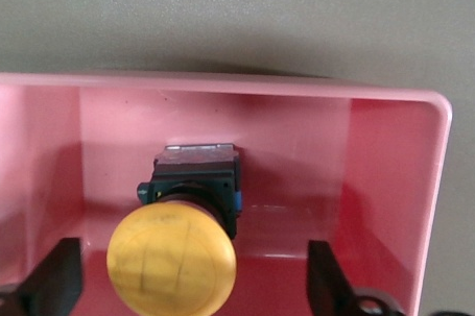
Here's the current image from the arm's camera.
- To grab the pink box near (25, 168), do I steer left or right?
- That's left.
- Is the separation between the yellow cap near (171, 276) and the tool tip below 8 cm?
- Yes.
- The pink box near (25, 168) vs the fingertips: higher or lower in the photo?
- The pink box near (25, 168) is higher in the photo.
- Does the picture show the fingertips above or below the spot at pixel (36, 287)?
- In the picture, the fingertips are above the spot at pixel (36, 287).
